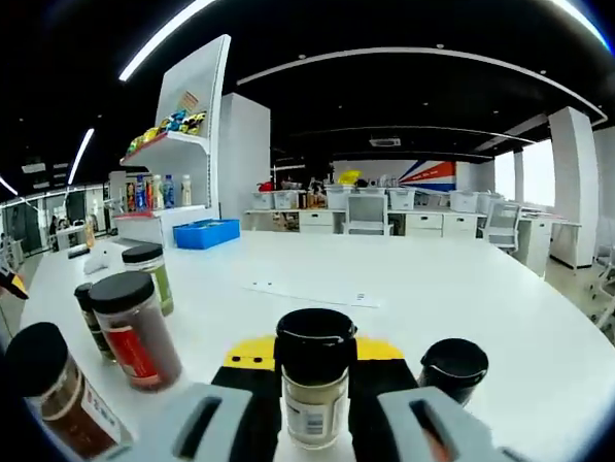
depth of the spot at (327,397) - 9.1 centimetres
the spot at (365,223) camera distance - 222.9 centimetres
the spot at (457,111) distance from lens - 301.3 centimetres
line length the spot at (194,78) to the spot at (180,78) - 19.4 centimetres
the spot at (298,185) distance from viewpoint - 274.6 centimetres
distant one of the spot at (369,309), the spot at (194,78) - the spot at (194,78)
